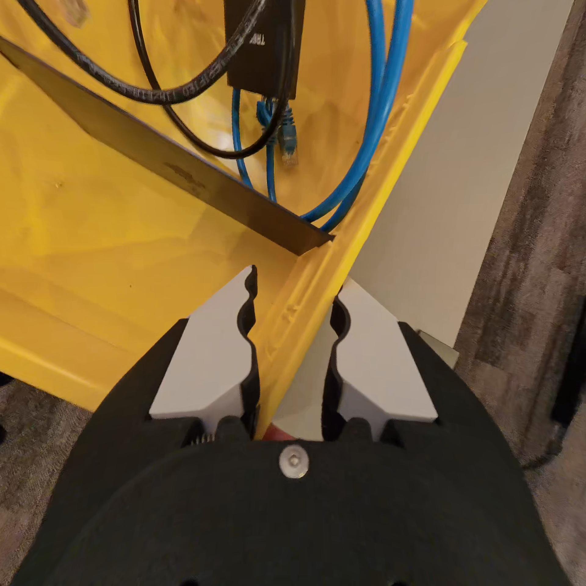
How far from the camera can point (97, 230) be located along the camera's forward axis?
0.604 feet

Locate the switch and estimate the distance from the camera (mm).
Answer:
(263,47), 129 mm

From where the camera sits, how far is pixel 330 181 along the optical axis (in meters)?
0.210

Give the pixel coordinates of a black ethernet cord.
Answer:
[133,88]

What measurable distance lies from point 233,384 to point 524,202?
1.460m

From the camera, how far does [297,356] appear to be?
0.109 meters

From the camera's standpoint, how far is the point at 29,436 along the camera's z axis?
2.556 feet

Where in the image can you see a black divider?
[177, 168]

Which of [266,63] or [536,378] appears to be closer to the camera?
[266,63]

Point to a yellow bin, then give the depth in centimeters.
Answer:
[95, 253], 18.4 centimeters

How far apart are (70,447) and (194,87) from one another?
3.719 ft

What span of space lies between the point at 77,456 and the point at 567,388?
159.4cm

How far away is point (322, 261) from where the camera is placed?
0.126 meters

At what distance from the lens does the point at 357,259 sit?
8.46 inches

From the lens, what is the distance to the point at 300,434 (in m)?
0.204

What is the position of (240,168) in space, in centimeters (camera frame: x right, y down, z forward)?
(-4.0, -9.7, 19.0)

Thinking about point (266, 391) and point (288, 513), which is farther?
point (266, 391)

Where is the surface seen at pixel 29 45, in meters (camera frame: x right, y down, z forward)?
(-0.139, -0.131, 0.130)

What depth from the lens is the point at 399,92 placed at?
16.9 cm

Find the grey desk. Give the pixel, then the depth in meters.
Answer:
(444, 158), 0.229 meters

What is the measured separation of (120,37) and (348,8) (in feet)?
0.495

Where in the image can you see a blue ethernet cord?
[374,141]

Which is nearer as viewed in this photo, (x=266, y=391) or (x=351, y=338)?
(x=351, y=338)
